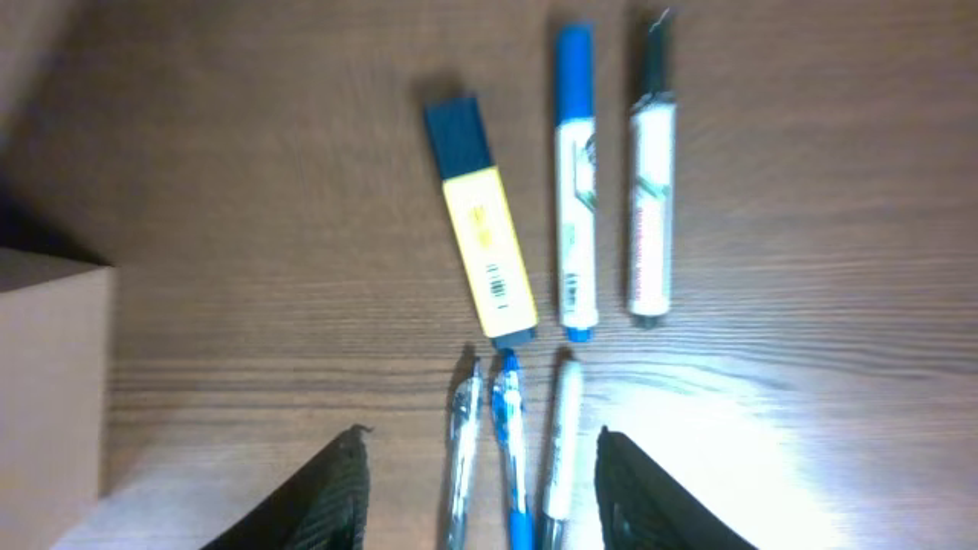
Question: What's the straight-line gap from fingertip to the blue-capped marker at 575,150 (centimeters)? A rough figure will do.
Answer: 15 cm.

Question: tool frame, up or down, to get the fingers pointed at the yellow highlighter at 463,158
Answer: Up.

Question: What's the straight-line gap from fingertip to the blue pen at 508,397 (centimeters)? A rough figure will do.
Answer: 16 cm.

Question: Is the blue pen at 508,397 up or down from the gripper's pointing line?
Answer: Down.

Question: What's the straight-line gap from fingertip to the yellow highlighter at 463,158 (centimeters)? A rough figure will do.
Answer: 15 cm.

